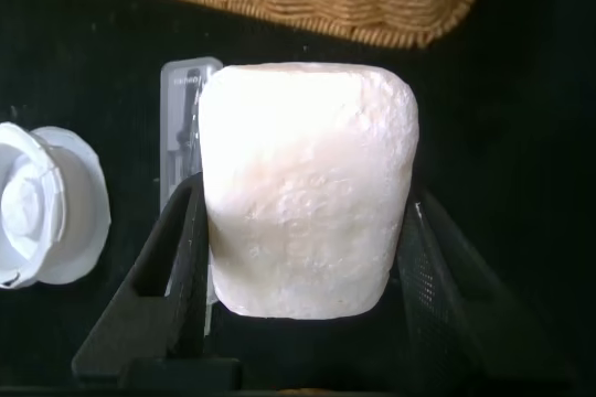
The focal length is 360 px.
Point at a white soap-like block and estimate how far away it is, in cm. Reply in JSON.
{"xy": [309, 125], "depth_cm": 9.8}
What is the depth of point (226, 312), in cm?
19.4
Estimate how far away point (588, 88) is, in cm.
13.1
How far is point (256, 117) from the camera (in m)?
0.100
